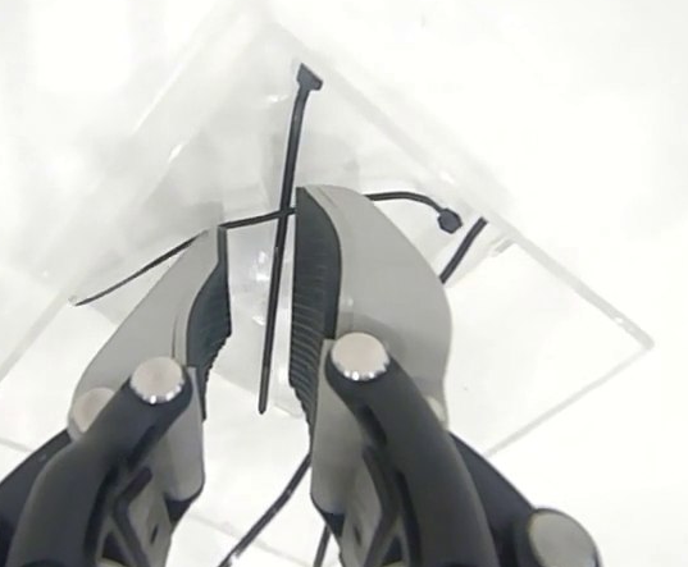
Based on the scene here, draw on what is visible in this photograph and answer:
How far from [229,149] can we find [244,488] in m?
0.126

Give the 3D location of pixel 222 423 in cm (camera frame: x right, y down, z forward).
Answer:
(-3.9, 4.2, 17.8)

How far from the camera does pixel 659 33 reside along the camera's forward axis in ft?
0.410

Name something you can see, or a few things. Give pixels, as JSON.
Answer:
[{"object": "thin black plastic zip tie", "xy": [295, 142]}, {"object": "clear square plastic tray", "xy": [545, 361]}]

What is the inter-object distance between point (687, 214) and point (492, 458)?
9.9 cm

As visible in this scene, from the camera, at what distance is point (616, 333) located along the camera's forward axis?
0.179 metres

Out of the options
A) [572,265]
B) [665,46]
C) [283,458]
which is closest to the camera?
[665,46]

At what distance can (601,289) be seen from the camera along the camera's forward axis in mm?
168

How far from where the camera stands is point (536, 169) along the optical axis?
14.1 cm

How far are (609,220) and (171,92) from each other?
0.112 metres

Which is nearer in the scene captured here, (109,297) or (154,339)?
(154,339)

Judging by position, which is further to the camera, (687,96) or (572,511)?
(572,511)

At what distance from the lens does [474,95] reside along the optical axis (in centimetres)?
12.6

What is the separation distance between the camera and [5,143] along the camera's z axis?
4.46 inches

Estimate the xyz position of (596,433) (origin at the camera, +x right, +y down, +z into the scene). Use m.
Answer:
(0.079, 0.047, 0.207)

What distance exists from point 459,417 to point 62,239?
132 mm

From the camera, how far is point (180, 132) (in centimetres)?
11.9

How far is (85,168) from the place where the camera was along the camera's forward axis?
0.120 metres
